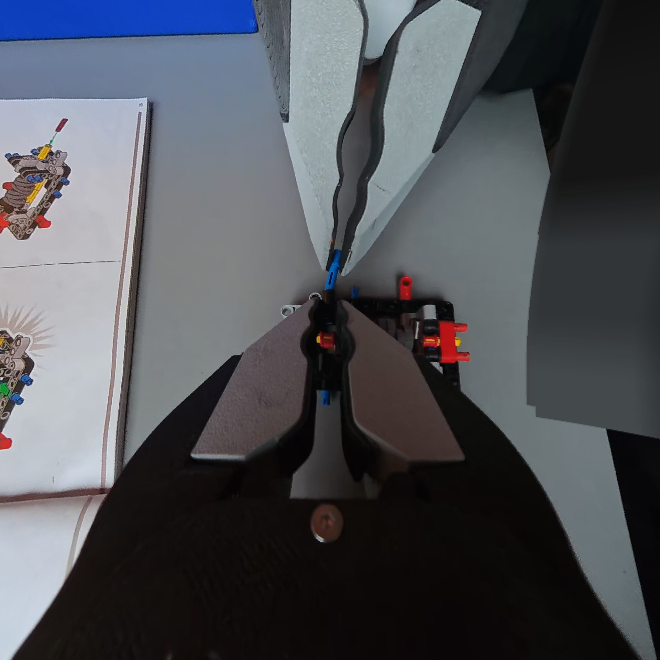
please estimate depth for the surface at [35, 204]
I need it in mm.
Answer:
180 mm
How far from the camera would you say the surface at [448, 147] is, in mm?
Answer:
213 mm
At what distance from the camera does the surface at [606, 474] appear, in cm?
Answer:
16.1 cm
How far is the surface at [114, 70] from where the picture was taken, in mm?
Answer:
215 mm
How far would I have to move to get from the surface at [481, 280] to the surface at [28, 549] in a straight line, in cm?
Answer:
28.3 cm
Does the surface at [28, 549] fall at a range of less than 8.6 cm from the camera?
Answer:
no
